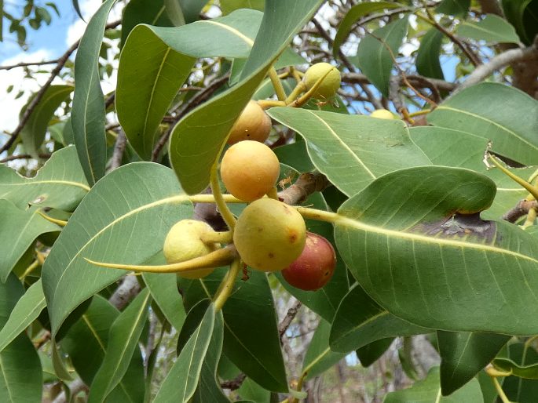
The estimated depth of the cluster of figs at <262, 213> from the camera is 0.19 m.
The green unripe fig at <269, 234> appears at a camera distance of 0.19 m.
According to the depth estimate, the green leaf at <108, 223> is 0.23 m from the camera.
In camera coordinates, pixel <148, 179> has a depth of 0.24 m.
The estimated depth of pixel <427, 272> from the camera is 0.20 m.
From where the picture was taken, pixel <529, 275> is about 0.20 m away.
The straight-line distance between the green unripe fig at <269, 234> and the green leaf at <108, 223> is 0.06 m.
